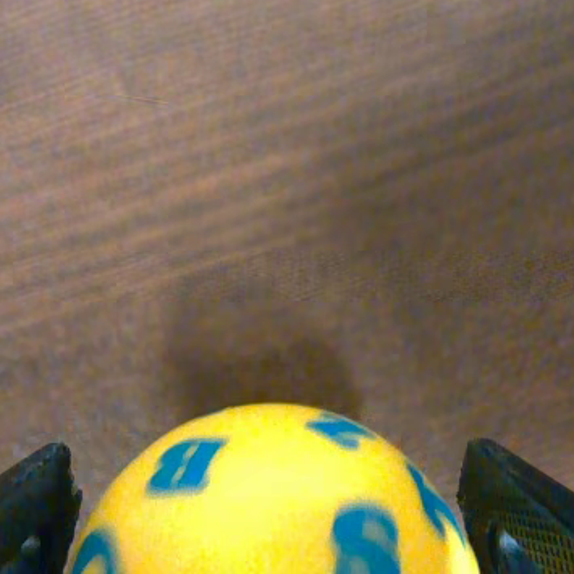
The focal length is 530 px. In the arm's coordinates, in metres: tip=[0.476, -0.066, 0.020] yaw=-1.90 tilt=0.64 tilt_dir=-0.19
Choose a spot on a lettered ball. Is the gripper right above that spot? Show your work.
Lettered ball: pixel (269, 490)
Where the gripper would land: (268, 469)
Error right in the image ≈ 0.003 m
Error up in the image ≈ 0.002 m
Image right, in the arm's axes = (cos(yaw), sin(yaw)) = (cos(-1.90), sin(-1.90)) = (-0.323, -0.946)
Image up, in the arm's axes = (-sin(yaw), cos(yaw)) = (0.946, -0.323)
Move = error right * image right + error up * image up = 0.003 * (-0.323, -0.946) + 0.002 * (0.946, -0.323) = (0.001, -0.003) m
Target = tip + move = (0.476, -0.066) + (0.001, -0.003) = (0.477, -0.069) m
Distance to move = sqrt(0.001^2 + (-0.003)^2) = 0.003 m
Lined up (within 0.02 m)? 0.003 < 0.02, so yes
